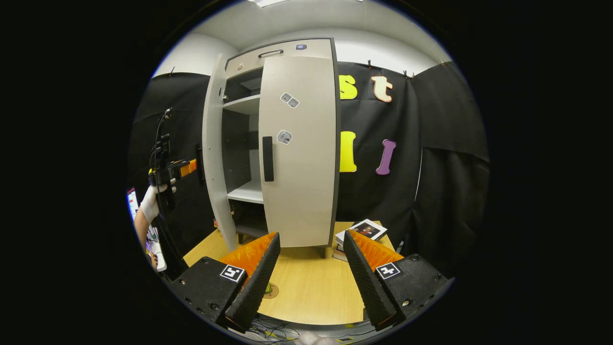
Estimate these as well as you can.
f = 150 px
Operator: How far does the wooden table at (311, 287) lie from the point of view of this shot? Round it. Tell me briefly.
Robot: Somewhere near 43cm.
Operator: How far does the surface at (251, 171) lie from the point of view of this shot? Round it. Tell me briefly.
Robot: Somewhere near 82cm.
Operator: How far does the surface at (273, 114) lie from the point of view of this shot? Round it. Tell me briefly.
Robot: Somewhere near 43cm.
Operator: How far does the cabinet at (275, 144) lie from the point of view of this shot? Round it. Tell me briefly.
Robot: Somewhere near 47cm.
